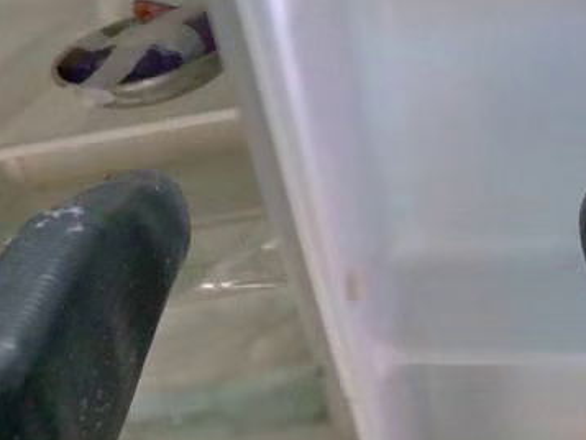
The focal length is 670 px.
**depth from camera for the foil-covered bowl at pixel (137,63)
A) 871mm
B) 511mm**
B

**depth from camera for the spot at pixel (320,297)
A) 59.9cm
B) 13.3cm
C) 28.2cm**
C

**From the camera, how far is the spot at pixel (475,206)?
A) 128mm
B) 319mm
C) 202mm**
B

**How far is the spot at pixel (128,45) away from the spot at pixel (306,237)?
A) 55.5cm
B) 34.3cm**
B

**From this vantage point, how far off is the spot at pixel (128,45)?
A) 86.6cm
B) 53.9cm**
B

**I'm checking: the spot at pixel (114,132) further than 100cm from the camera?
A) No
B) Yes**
A

